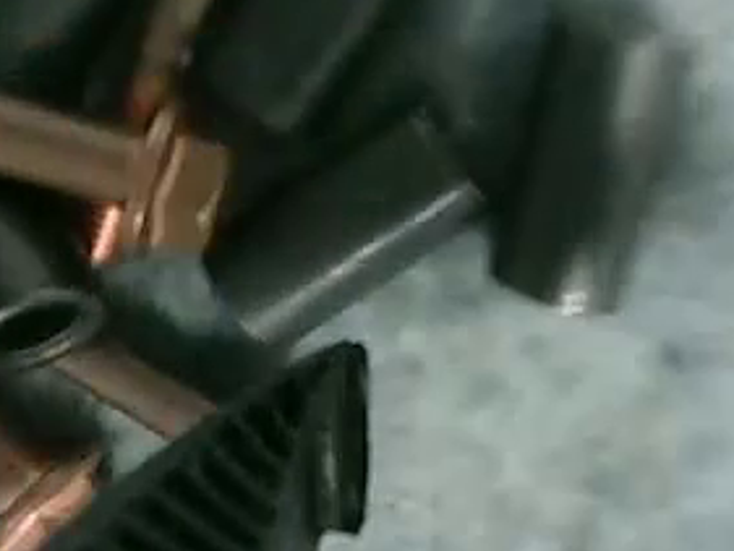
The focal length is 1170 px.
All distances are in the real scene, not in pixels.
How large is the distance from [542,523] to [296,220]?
51mm

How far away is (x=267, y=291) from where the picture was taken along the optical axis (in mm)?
148

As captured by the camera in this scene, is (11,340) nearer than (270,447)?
No

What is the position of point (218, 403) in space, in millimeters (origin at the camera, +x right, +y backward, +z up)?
(-20, -163, -17)

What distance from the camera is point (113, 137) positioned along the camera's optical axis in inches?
5.67

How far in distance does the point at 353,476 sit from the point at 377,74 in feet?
0.178

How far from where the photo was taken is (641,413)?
15.1cm

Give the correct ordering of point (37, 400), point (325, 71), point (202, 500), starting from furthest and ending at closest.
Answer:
1. point (37, 400)
2. point (325, 71)
3. point (202, 500)

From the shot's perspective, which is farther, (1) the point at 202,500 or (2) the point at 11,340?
(2) the point at 11,340

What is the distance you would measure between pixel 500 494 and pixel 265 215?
4.8cm

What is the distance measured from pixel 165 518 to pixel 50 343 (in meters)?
0.055

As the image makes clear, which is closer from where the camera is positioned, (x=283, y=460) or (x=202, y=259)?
(x=283, y=460)

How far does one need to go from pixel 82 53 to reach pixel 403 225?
46mm

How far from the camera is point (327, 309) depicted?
5.96 inches

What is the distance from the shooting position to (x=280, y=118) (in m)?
0.143

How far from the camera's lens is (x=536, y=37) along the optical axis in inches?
5.70

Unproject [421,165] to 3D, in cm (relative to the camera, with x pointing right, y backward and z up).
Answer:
(0.7, -14.0, 1.3)

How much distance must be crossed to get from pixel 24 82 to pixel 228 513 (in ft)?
0.229

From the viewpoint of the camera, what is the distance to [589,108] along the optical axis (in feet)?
0.451

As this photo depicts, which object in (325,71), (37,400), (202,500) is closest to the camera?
(202,500)

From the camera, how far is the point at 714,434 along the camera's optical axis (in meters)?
0.150

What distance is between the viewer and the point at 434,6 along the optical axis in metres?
0.147

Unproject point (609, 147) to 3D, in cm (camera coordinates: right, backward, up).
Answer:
(2.9, -13.8, 1.5)
